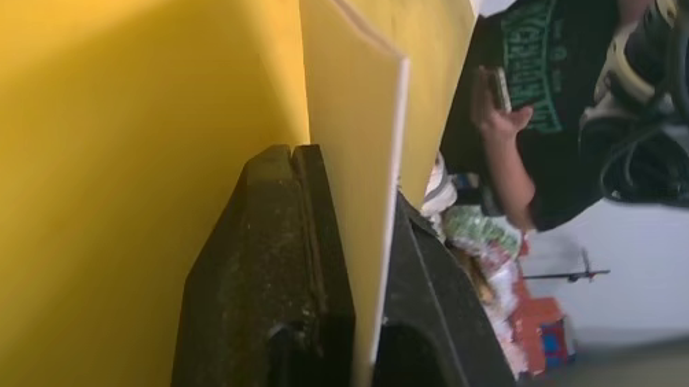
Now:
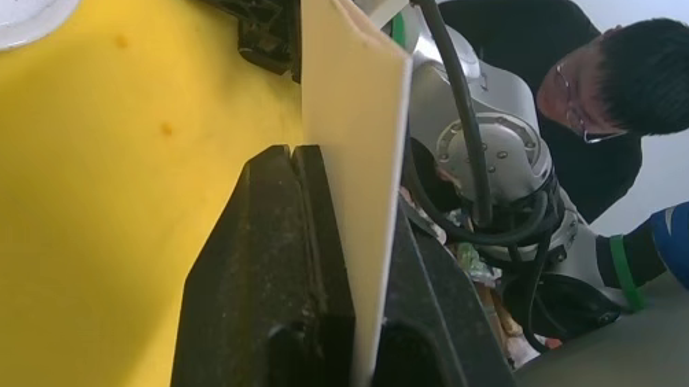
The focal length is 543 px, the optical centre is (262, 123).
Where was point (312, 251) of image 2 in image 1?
on the gripper
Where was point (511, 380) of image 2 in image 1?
on the gripper
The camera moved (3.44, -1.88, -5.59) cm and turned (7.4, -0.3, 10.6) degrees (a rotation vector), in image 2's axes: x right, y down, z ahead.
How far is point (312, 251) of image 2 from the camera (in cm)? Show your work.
In image 1: it moves with the camera, so can't triangulate
Depth ≈ 6.4 cm
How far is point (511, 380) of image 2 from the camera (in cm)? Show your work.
In image 1: it moves with the camera, so can't triangulate
Depth ≈ 5.6 cm
